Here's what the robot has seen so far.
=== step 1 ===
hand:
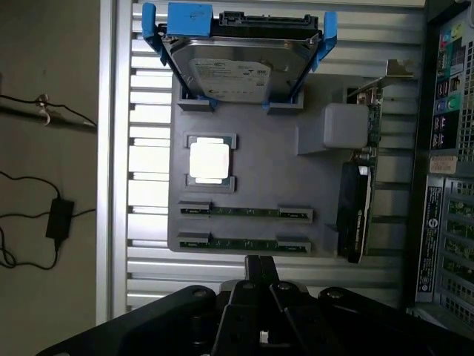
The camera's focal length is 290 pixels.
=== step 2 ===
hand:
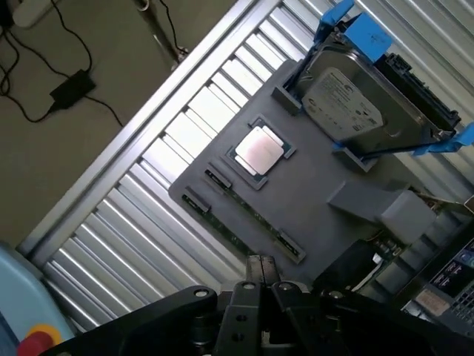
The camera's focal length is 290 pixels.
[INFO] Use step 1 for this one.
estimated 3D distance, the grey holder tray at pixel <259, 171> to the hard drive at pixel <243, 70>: 13 cm
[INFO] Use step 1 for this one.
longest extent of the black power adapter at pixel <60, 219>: 18 cm
